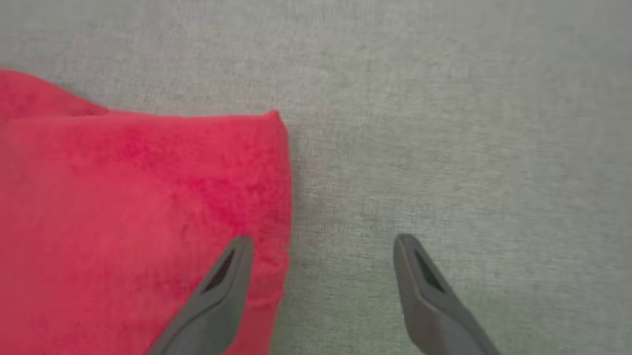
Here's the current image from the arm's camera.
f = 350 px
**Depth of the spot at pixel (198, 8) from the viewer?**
19.7cm

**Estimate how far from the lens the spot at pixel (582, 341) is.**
14.5cm

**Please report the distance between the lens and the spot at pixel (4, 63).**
18.1cm

